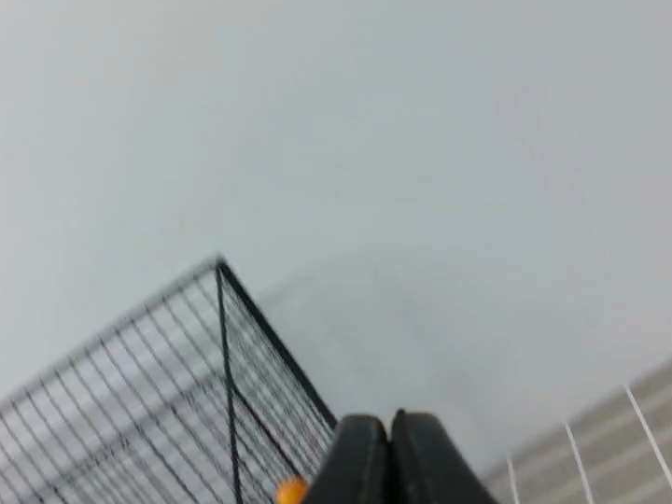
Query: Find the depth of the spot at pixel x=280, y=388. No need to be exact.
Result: Roughly 23 inches.
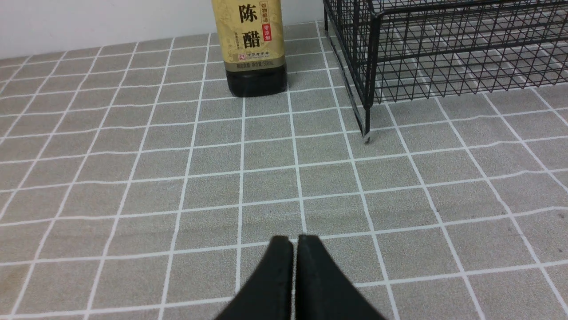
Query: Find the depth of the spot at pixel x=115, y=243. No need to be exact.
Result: Roughly 12 inches.
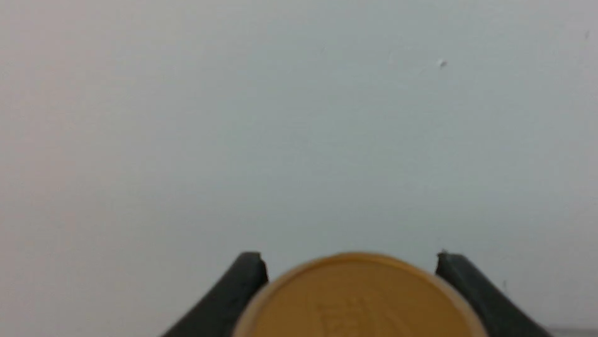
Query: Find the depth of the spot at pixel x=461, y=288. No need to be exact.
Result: Roughly 4 inches.
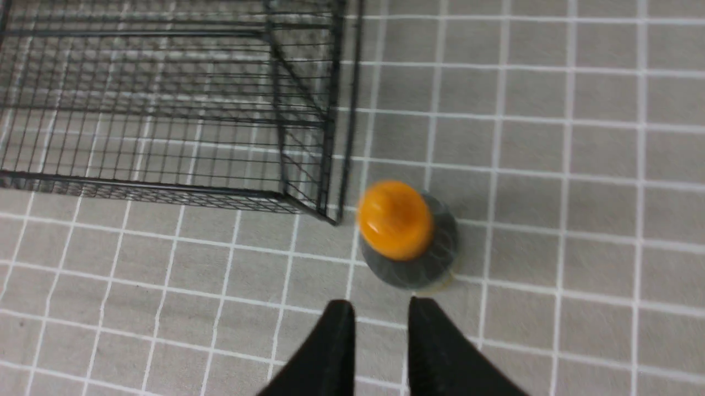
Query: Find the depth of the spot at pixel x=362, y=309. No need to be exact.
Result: Roughly 14 inches.
